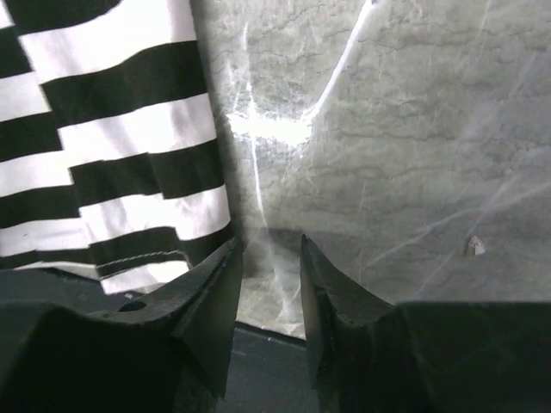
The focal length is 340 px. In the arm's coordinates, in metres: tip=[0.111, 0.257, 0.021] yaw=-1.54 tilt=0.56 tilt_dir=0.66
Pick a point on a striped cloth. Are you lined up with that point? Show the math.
Striped cloth: pixel (114, 198)
Going straight down, the gripper lands at: (278, 235)
Gap right in the picture ≈ -0.080 m
Gap up in the picture ≈ 0.013 m
Picture right, in the arm's axes = (cos(yaw), sin(yaw)) = (cos(-1.54), sin(-1.54)) = (0.031, -1.000)
Picture up, in the arm's axes = (-sin(yaw), cos(yaw)) = (1.000, 0.031)
Move = gap right · picture right + gap up · picture up = -0.080 · (0.031, -1.000) + 0.013 · (1.000, 0.031) = (0.011, 0.080) m
Target = tip + move = (0.111, 0.257) + (0.011, 0.080) = (0.122, 0.337) m
Length of the move = √(0.011² + 0.080²) = 0.081 m
Lined up (within 0.02 m)? 0.081 ≥ 0.02, so no
